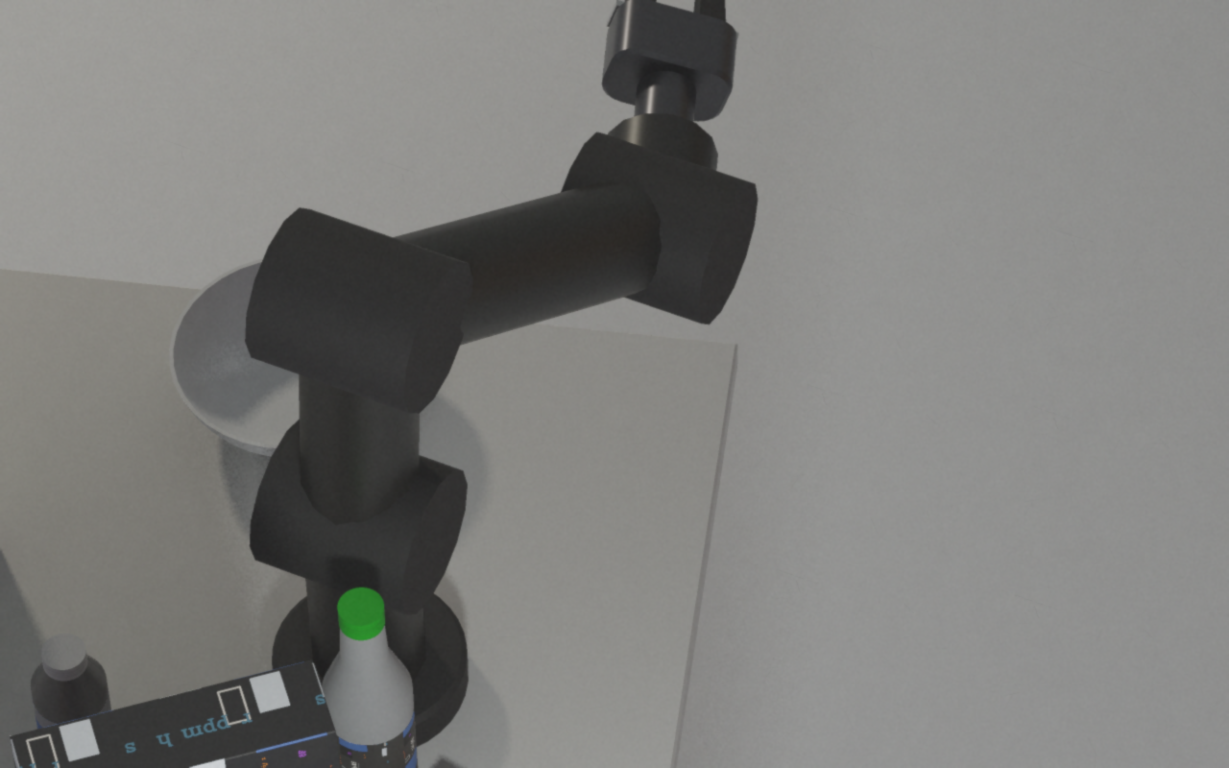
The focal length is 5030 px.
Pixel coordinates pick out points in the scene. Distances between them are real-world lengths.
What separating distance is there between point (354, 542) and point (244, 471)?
33.1 cm

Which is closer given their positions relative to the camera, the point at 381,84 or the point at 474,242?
the point at 474,242

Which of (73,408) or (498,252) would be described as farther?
(73,408)

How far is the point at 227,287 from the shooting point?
11.947 feet

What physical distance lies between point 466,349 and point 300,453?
401 millimetres

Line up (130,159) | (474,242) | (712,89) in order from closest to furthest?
1. (474,242)
2. (712,89)
3. (130,159)

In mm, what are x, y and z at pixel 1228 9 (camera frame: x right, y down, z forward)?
(581, -355, 4759)

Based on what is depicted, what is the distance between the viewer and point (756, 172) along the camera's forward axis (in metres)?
4.638

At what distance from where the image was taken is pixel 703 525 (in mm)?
3567

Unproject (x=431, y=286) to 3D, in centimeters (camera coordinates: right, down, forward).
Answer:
(-11.4, -6.1, 314.0)

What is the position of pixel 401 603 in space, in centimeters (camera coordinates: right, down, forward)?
(-13.9, 14.4, 329.5)

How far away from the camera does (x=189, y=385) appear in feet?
11.823

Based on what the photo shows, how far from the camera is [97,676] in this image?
3376mm

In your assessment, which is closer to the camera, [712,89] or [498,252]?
[498,252]

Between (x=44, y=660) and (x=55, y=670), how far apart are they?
0.011 metres

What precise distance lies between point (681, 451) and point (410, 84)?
3.846 feet

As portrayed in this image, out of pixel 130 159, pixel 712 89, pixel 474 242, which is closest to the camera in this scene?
pixel 474 242

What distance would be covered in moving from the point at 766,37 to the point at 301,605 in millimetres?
1392

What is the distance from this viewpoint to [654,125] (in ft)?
11.211

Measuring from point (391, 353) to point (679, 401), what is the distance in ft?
1.749

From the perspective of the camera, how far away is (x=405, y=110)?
15.375 feet

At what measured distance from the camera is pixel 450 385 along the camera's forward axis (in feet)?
11.960

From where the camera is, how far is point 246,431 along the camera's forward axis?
3.611m
